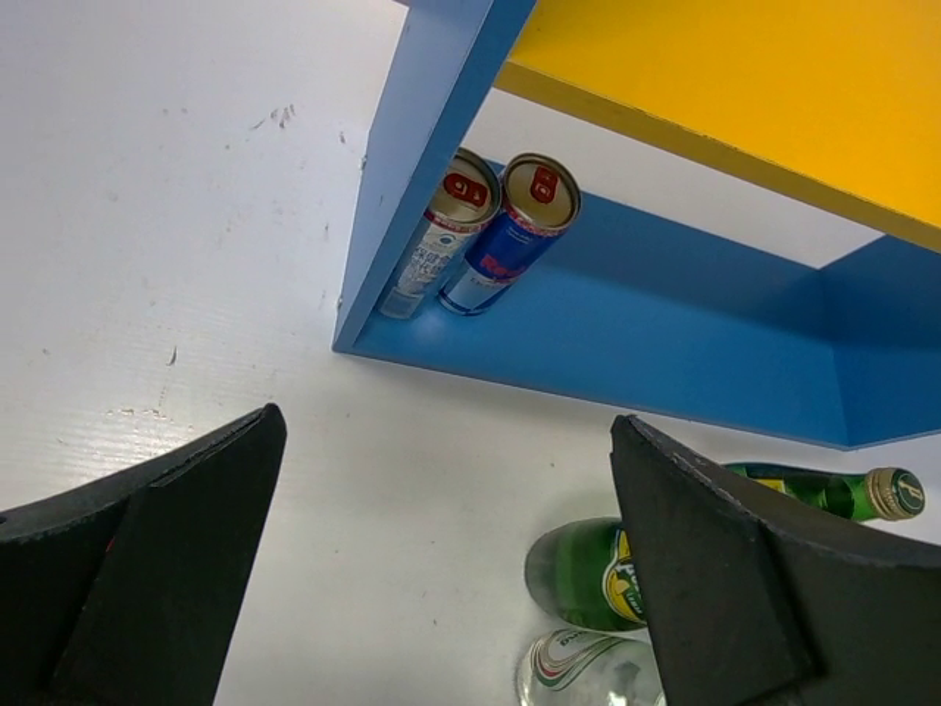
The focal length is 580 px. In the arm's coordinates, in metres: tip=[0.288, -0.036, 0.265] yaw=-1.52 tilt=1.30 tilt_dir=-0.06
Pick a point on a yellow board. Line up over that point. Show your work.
Yellow board: at (809, 99)
Spot straight below the gripper: (312, 526)
Error right in the picture ~ 0.140 m
Error up in the picture ~ 0.144 m
Picture right, in the arm's axes = (cos(yaw), sin(yaw)) = (cos(-1.52), sin(-1.52)) = (0.051, -0.999)
Picture up, in the arm's axes = (-sin(yaw), cos(yaw)) = (0.999, 0.051)
Move = error right * picture right + error up * picture up = 0.140 * (0.051, -0.999) + 0.144 * (0.999, 0.051) = (0.151, -0.133) m
New position = tip + move = (0.288, -0.036) + (0.151, -0.133) = (0.439, -0.169) m
Distance to move = sqrt(0.151**2 + (-0.133)**2) = 0.201 m
Already lined up (within 0.02 m)? 0.201 >= 0.02, so no
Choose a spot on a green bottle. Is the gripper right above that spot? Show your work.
Green bottle: at (580, 565)
Spot straight below the gripper: (312, 526)
Error right in the picture ~ 0.151 m
Error up in the picture ~ -0.022 m
Picture right, in the arm's axes = (cos(yaw), sin(yaw)) = (cos(-1.52), sin(-1.52)) = (0.051, -0.999)
Picture up, in the arm's axes = (-sin(yaw), cos(yaw)) = (0.999, 0.051)
Move = error right * picture right + error up * picture up = 0.151 * (0.051, -0.999) + (-0.022) * (0.999, 0.051) = (-0.014, -0.152) m
New position = tip + move = (0.288, -0.036) + (-0.014, -0.152) = (0.274, -0.188) m
Distance to move = sqrt((-0.014)**2 + (-0.152)**2) = 0.153 m
Lined up (within 0.02 m)? 0.153 >= 0.02, so no
